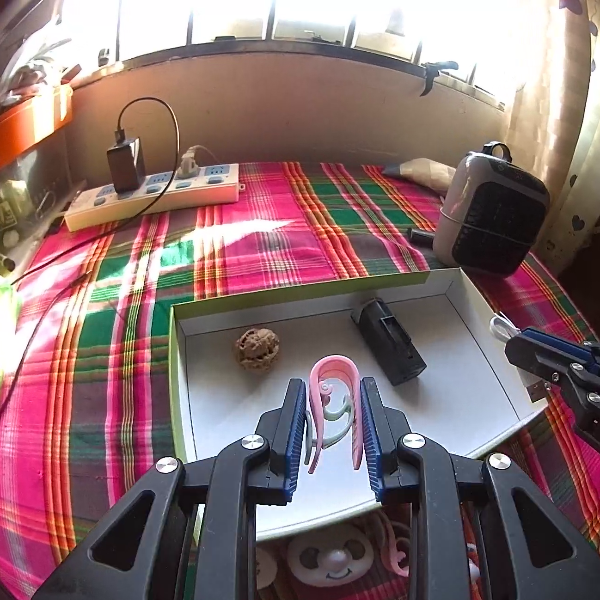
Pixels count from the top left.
Prompt: If this photo were flipped upside down, would the walnut appear below the white power strip?
Response: no

Prompt: If y grows downward from the top of the photo, does the white power strip have a bigger y than the walnut?
Response: no

